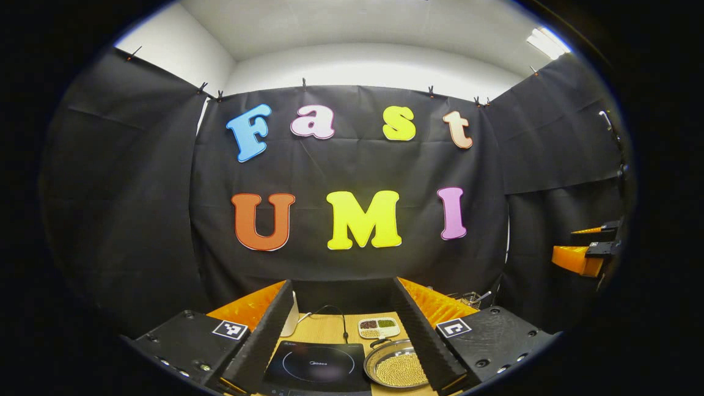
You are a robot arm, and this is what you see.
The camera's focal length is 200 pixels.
- How far does pixel (455, 107) lie from the point of view of this shot? Use inches.
= 37.3
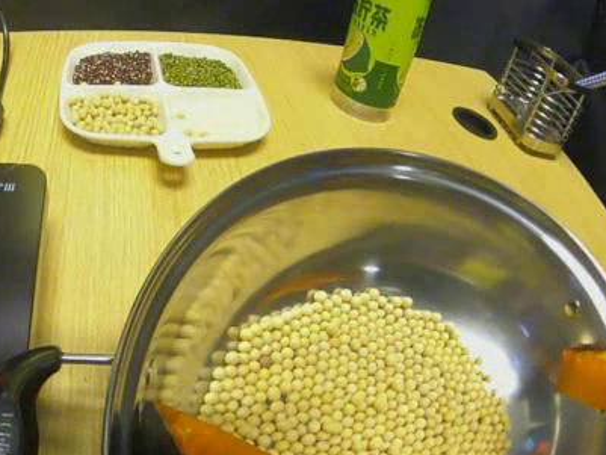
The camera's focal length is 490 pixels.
- How far does pixel (204, 68) lie from the point of view of this shot? Use inches.
= 14.9
